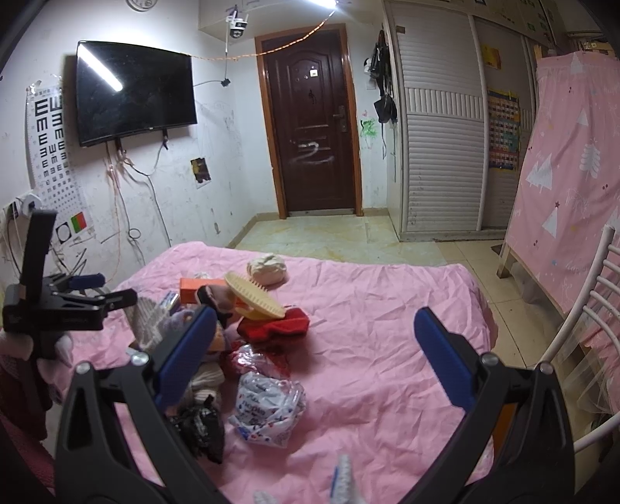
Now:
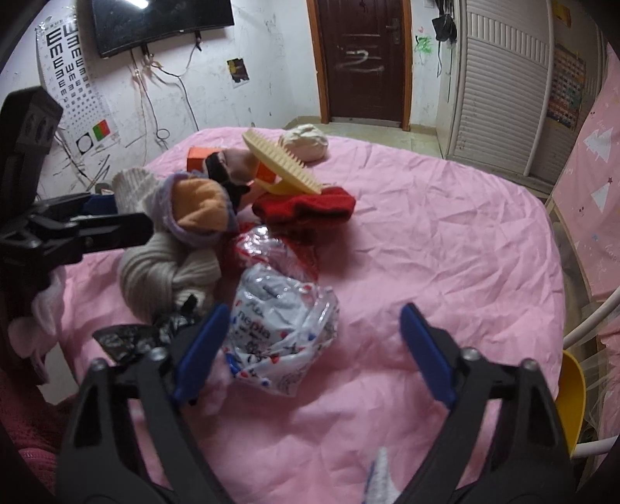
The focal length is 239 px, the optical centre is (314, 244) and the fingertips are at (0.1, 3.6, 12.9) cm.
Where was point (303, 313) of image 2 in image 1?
[283, 398]
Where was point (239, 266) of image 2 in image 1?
[236, 372]
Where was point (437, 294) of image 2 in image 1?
[373, 375]
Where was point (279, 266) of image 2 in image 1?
[263, 371]
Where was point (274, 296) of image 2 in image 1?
[264, 390]
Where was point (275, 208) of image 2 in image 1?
[255, 332]
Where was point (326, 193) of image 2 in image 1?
[288, 316]
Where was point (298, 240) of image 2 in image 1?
[273, 352]
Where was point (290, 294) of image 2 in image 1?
[273, 388]
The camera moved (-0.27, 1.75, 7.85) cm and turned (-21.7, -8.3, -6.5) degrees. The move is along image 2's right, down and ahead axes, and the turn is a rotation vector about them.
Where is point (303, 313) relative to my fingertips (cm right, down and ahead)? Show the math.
In image 1: (283, 398)
Lens distortion: too large to triangulate
Estimated depth ≈ 10.4 cm
Right of the camera = (x − centre x) × depth ÷ focal length = (303 − 314) × 10.4 ÷ 239 = -0.5 cm
Down from the camera = (y − centre y) × depth ÷ focal length = (313 − 244) × 10.4 ÷ 239 = 3.0 cm
From the fingertips = (right, down, depth) − fingertips = (-0.5, 3.0, 10.4) − (0.1, 3.6, 12.9) = (-0.6, -0.6, -2.5) cm
Between the fingers? maybe
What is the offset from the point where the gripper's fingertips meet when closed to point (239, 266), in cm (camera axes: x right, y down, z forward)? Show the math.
In image 1: (236, 372)
Lens distortion: too large to triangulate
Estimated depth ≈ 13.8 cm
Right of the camera ≈ -4.5 cm
Down from the camera ≈ 1.3 cm
From the fingertips = (right, down, depth) − fingertips = (-4.5, 1.3, 13.8) − (0.1, 3.6, 12.9) = (-4.6, -2.3, 0.9) cm
Between the fingers? no
